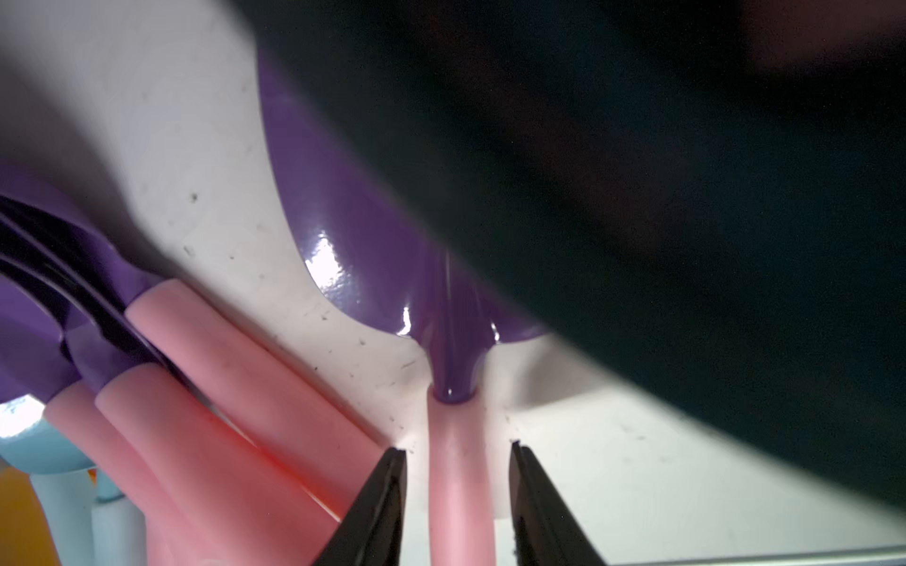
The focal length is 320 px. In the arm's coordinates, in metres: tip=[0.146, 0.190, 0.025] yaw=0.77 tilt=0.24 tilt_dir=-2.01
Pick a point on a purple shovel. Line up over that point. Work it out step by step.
Purple shovel: at (391, 278)
Where the gripper would land: (461, 438)
Offset right in the picture ≈ -0.022 m
Offset up in the picture ≈ 0.046 m
Picture right, in the arm's axes = (cos(yaw), sin(yaw)) = (cos(0.77), sin(0.77)) = (0.718, 0.696)
Picture up, in the arm's axes = (-sin(yaw), cos(yaw)) = (-0.696, 0.718)
Move = offset right * picture right + offset up * picture up = -0.022 * (0.718, 0.696) + 0.046 * (-0.696, 0.718) = (-0.048, 0.018) m
New position = tip + move = (0.146, 0.190) + (-0.048, 0.018) = (0.098, 0.208) m
Distance to move = sqrt((-0.048)^2 + 0.018^2) = 0.051 m
Lined up to begin with (within 0.02 m)? 0.051 >= 0.02, so no
